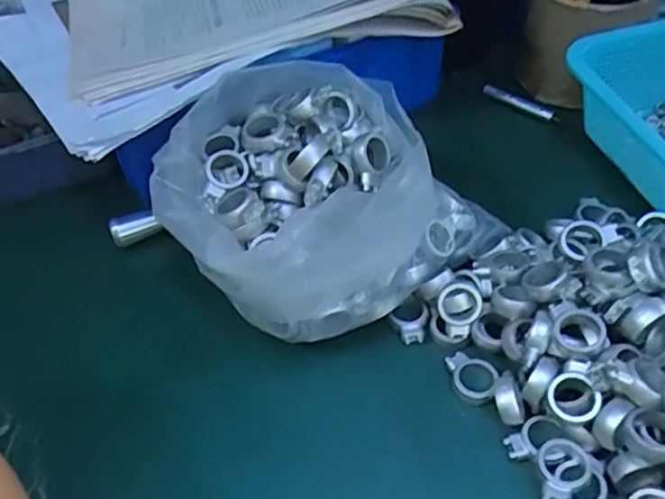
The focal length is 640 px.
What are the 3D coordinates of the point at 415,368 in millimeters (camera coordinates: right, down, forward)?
(50, 71, 382)

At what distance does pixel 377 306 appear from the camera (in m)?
0.373

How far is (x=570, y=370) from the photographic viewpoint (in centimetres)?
32.7

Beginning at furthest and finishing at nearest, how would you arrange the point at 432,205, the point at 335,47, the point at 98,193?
the point at 98,193
the point at 335,47
the point at 432,205

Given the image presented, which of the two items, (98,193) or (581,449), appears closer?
(581,449)

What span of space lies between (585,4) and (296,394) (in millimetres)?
356

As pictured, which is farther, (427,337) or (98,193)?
(98,193)

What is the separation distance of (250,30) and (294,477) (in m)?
0.289

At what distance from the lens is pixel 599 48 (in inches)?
18.79

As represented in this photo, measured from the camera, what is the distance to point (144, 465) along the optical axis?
34.9 centimetres

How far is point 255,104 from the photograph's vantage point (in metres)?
0.415

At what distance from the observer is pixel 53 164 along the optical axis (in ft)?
1.617

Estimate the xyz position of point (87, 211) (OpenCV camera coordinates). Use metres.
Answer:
(-0.202, -0.032, 0.528)

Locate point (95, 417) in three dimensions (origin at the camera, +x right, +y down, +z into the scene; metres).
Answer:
(-0.136, 0.096, 0.367)

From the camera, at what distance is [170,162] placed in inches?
14.97

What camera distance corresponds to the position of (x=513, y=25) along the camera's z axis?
0.552 metres

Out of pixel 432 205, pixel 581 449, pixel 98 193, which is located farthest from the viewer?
pixel 98 193

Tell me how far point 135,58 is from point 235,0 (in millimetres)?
83

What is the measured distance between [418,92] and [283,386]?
10.95 inches

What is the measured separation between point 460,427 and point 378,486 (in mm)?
56

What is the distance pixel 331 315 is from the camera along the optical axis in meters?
0.359

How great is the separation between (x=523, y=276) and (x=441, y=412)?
9.0 cm

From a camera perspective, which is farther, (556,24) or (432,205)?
(556,24)
